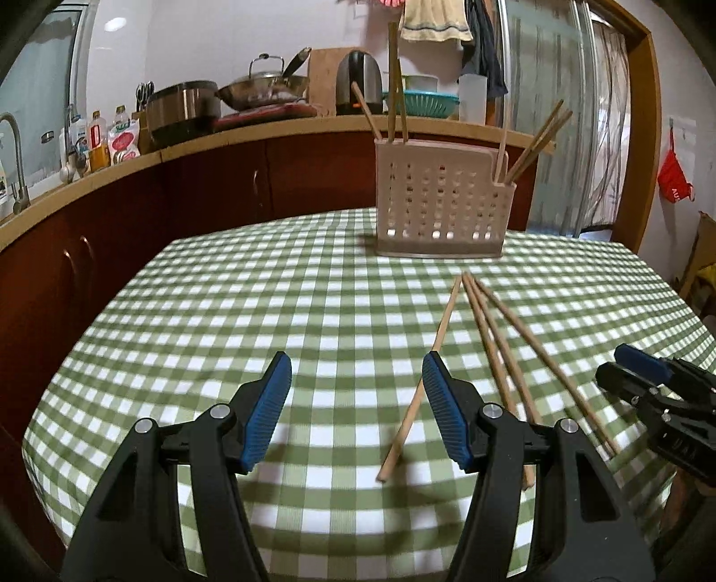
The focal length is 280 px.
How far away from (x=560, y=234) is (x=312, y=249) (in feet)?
6.011

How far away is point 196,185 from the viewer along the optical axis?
26.14 inches

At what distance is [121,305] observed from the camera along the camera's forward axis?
27.3 centimetres

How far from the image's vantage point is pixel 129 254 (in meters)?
0.540

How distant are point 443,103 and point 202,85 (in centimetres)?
84.2

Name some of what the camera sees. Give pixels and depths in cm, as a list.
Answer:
- perforated holder [441, 206]: 31.3 cm
- checked worktop [251, 313]: 26.2 cm

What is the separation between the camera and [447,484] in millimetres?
126

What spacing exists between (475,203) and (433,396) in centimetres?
28.0

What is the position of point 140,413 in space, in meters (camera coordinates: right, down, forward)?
(-0.173, 0.099, 0.152)

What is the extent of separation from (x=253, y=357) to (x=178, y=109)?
922mm

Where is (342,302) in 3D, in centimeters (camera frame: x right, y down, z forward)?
(-1.5, 1.3, 27.7)

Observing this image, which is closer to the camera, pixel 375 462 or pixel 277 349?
pixel 375 462

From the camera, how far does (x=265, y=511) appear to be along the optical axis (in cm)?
11.1

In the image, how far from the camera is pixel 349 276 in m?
0.318

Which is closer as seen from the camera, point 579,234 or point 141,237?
point 141,237

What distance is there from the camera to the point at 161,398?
0.168 metres

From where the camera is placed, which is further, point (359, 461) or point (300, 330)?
point (300, 330)

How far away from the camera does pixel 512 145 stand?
0.565 meters
